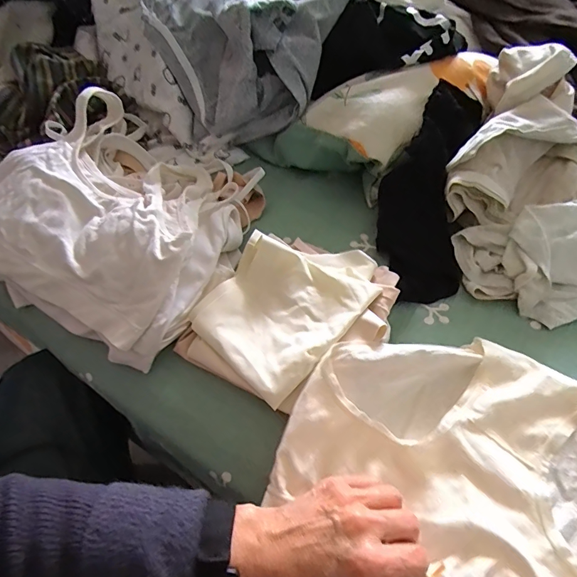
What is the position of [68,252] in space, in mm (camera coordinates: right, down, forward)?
(-226, -36, 415)

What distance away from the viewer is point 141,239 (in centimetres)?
38.7

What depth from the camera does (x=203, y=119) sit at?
53.2 centimetres

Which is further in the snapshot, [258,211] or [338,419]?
[258,211]

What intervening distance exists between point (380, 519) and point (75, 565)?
0.199 m

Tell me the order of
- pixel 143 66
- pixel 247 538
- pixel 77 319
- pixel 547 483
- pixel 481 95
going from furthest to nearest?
pixel 143 66
pixel 481 95
pixel 77 319
pixel 547 483
pixel 247 538

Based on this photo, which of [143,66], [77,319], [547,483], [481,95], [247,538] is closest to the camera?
[247,538]

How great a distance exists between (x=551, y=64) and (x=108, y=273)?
1.624 feet

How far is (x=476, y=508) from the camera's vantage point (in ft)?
1.025

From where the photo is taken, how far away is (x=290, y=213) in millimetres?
494

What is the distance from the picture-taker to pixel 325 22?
0.486 meters

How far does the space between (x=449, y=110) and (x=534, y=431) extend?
0.329 metres

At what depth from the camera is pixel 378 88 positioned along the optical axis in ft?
1.565

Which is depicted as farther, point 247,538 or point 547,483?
point 547,483

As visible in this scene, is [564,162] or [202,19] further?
[202,19]

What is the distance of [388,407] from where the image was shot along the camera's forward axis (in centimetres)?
36.8

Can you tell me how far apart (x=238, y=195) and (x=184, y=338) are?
0.585 ft

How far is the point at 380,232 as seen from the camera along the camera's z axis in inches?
18.18

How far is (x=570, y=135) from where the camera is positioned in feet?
1.380

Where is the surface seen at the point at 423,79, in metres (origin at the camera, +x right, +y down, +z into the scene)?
(0.150, -0.231, 0.466)

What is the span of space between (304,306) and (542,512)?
0.258 meters

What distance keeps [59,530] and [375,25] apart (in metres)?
0.582

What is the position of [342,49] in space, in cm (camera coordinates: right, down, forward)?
(6.5, -29.1, 51.3)
